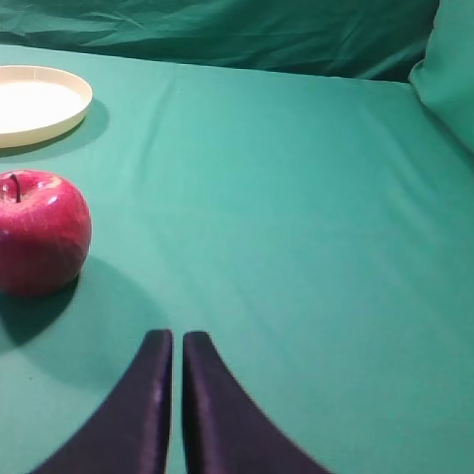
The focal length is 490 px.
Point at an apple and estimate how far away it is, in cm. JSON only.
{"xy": [25, 232], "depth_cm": 27.3}
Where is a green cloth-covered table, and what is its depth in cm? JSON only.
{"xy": [303, 227], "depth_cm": 38.5}
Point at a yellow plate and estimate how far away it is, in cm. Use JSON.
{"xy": [2, 106], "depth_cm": 54.0}
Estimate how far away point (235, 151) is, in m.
0.48
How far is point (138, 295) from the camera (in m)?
0.32
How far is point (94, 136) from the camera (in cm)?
49.6
